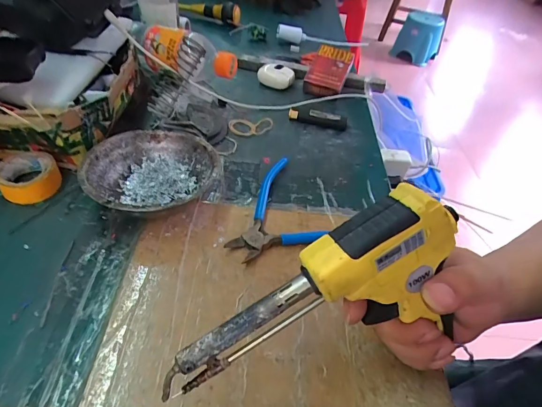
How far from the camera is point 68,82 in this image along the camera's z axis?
39.6 cm

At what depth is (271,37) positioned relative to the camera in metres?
0.687

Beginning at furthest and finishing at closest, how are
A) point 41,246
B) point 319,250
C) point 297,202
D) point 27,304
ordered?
point 297,202 > point 41,246 > point 27,304 > point 319,250

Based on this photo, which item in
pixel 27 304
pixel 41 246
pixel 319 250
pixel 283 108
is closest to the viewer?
pixel 319 250

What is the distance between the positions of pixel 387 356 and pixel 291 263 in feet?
0.362

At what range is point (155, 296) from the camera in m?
0.299

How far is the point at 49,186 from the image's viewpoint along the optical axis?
0.359 metres

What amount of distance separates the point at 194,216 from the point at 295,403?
0.192 m

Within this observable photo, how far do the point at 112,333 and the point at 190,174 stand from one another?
7.11 inches

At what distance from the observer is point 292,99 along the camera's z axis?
0.539 metres

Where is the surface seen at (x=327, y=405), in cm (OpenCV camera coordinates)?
(4.0, 14.2, 25.6)

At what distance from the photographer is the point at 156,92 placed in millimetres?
510

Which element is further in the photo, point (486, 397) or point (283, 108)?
point (283, 108)

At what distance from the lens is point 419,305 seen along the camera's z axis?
23.2cm

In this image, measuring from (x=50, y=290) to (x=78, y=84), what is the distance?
0.228 m

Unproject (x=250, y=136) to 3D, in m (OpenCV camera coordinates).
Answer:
(-0.026, -0.087, 0.471)

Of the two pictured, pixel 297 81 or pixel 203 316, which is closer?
pixel 203 316

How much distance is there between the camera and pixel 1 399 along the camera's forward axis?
0.797ft

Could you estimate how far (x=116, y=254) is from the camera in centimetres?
32.9

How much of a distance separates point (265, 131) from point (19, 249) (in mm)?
299

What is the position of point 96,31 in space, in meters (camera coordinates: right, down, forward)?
(-0.192, -0.189, 0.403)

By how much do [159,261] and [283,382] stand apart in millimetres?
147

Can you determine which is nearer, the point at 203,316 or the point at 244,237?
the point at 203,316
